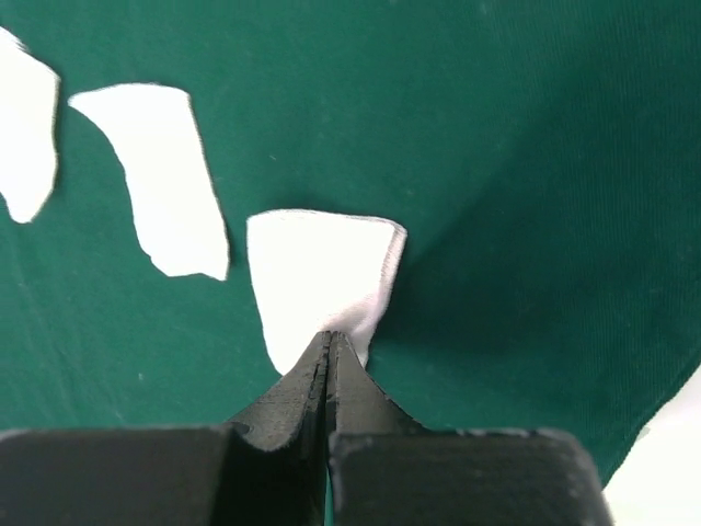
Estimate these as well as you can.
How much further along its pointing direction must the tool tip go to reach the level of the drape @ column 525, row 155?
0.6cm.
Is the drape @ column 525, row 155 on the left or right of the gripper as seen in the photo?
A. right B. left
A.
